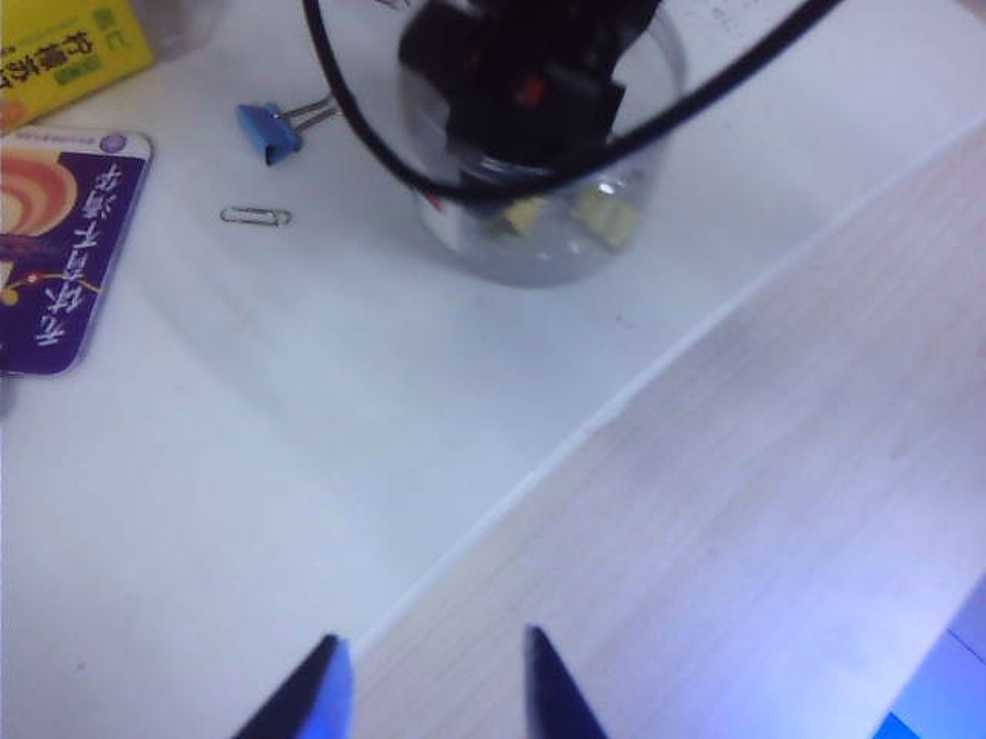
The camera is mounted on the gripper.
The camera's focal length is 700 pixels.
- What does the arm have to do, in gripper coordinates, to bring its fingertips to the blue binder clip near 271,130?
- 3.6 in to the left, 1.0 in up and 9.4 in forward.
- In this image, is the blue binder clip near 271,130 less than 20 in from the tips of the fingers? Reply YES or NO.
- YES.
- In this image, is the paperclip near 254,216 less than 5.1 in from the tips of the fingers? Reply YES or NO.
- NO.
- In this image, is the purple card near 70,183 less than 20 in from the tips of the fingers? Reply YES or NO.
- YES.
